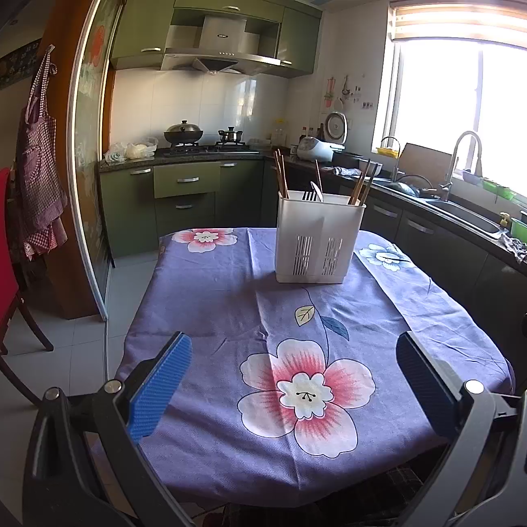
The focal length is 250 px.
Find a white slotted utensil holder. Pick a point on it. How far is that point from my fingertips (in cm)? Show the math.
Where the fingertips would meet: at (293, 330), depth: about 13.1 cm
White slotted utensil holder: at (318, 239), depth: about 41.8 cm
Forward = object depth - fingertip depth = 41.8 - 13.1 = 28.7 cm
Right of the fingertips: about 4.3 cm
Down from the fingertips: about -7.9 cm
Distance = sqrt(forward^2 + right^2 + down^2) = sqrt(28.7^2 + 4.3^2 + (-7.9)^2) = 30.1 cm
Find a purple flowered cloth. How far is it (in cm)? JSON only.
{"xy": [231, 292], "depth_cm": 41.5}
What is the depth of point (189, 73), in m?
1.58
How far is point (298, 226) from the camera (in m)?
0.40
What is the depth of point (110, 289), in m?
1.38
